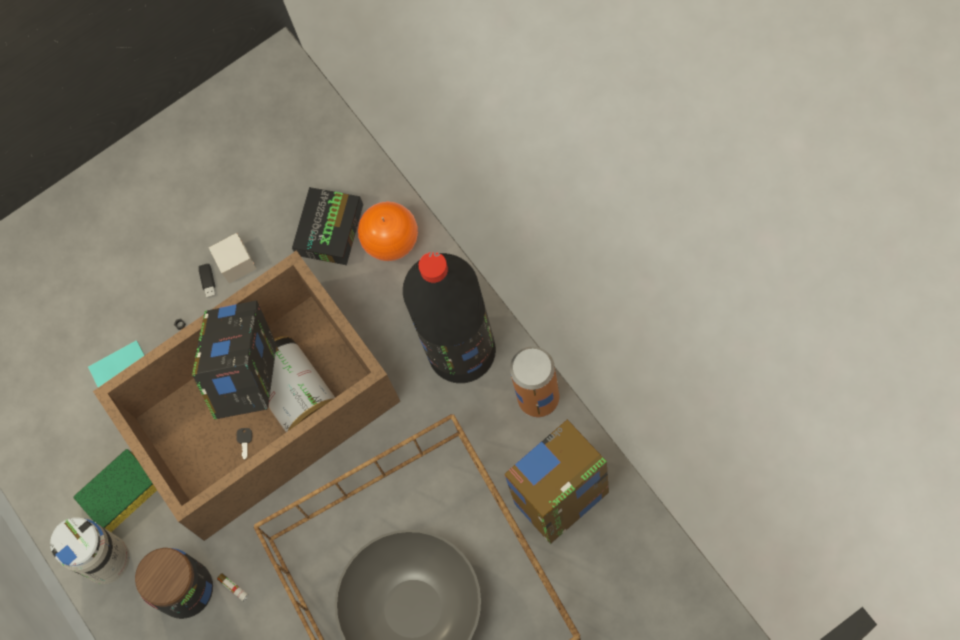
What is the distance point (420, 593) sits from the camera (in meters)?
1.936

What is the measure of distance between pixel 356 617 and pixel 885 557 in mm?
1005

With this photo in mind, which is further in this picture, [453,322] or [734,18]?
[734,18]

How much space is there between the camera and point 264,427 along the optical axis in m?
2.023

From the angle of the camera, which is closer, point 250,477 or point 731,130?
point 250,477

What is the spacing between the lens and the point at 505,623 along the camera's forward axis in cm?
191.9

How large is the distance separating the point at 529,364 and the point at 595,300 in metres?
0.854

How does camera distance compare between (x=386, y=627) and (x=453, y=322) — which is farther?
(x=386, y=627)

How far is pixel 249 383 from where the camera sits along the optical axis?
186.0cm

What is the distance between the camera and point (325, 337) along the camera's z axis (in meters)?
2.054

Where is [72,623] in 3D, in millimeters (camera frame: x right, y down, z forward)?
(-670, 499, 2622)

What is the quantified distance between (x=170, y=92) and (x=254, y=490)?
22.74 inches

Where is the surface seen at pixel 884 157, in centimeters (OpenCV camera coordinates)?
(69.9, -28.1, 275.3)

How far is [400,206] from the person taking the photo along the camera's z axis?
80.50 inches

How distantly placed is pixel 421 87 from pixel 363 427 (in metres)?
1.031

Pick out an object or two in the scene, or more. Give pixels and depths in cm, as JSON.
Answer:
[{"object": "key", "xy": [244, 439], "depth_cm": 201.7}, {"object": "can", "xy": [535, 381], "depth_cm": 187.3}]

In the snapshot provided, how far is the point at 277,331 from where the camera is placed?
2.063 meters

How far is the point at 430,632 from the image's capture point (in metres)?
1.919
